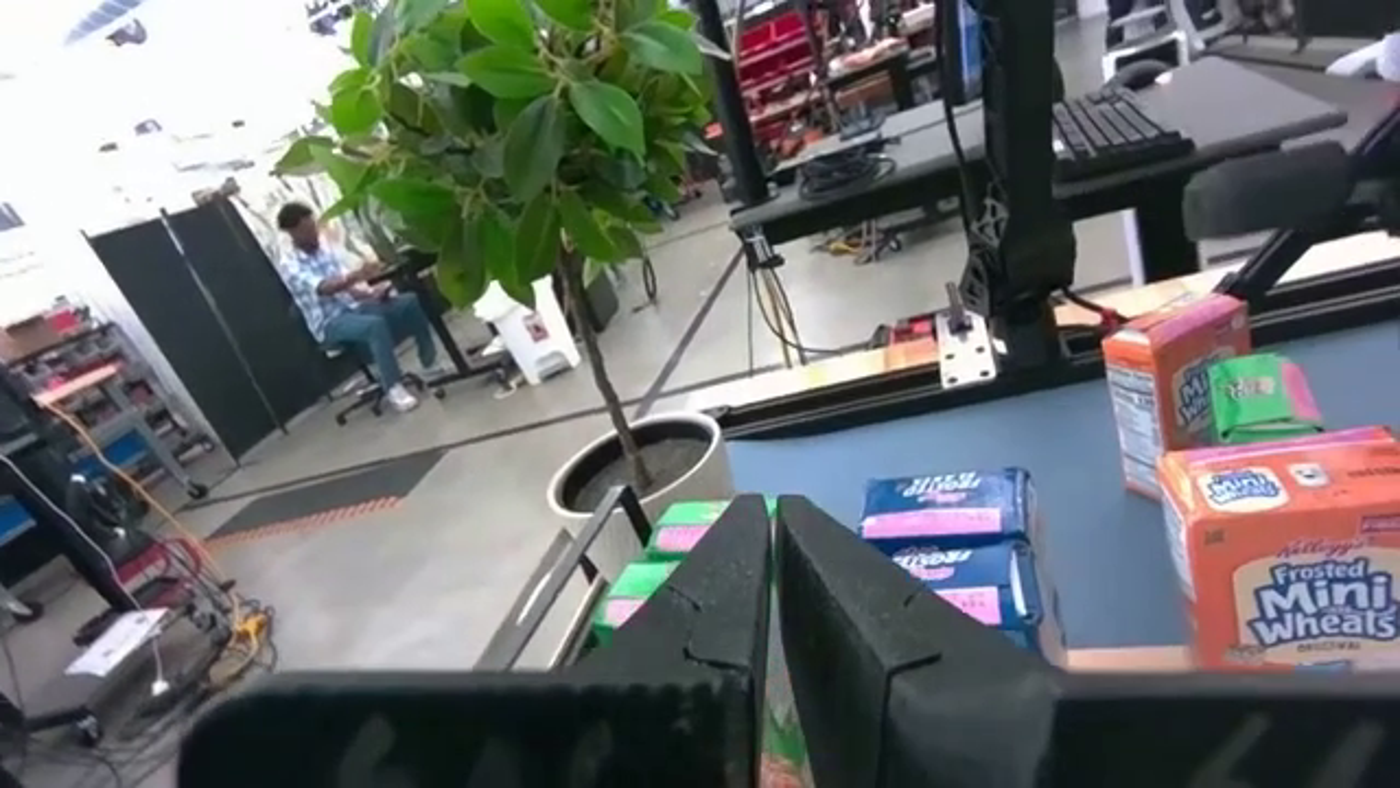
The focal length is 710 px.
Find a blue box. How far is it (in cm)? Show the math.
Location: (950, 511)
Edges: (862, 516), (1034, 508)
Size in the image = √((1034 - 862)² + (516 - 508)²) = 172 px
True size ≈ 6.7 cm
Depth = focal length × true size / size in the image = 710 × 6.7 / 172 = 27.7 cm
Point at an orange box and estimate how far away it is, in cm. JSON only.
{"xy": [1164, 349], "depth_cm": 41.9}
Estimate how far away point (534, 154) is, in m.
0.311
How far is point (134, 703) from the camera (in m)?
2.472
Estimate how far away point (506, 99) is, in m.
0.311
